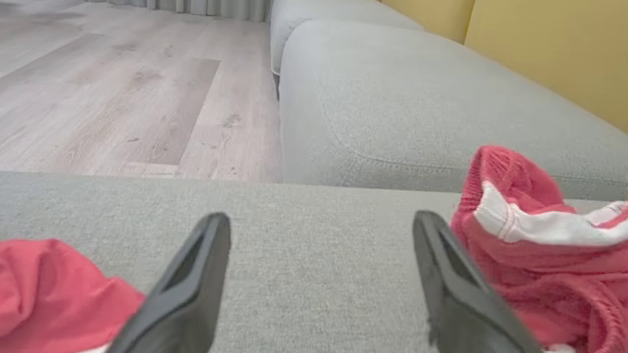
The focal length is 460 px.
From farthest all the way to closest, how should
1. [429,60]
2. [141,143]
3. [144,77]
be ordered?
[144,77], [141,143], [429,60]

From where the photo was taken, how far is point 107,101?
1.554m

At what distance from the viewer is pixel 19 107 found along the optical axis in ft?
4.670

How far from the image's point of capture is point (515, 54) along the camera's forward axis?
4.110ft

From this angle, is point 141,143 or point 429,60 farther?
point 141,143

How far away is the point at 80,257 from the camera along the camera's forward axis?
20.8cm

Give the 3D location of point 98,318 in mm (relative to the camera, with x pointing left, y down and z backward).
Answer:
(91, 60, -194)

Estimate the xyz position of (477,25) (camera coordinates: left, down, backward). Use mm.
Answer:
(-533, -492, -1511)

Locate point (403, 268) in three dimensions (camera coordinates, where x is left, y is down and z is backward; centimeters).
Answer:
(-5.6, 5.8, -28.7)

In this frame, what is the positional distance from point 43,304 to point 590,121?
838mm

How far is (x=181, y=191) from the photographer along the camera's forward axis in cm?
35.8

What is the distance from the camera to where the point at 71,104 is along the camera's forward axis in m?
1.495

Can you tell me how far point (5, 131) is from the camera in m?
1.263

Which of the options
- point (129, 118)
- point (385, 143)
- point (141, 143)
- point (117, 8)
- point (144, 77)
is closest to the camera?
point (385, 143)

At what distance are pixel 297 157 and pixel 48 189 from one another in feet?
1.517

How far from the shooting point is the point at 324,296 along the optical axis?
0.253 meters

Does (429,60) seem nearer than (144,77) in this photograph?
Yes

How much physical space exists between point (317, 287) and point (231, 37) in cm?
272.2

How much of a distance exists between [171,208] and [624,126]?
2.823ft

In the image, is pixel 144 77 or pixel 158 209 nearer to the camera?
pixel 158 209

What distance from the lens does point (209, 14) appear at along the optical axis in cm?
341.7

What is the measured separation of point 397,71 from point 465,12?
0.901m

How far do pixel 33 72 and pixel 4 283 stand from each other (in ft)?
6.149
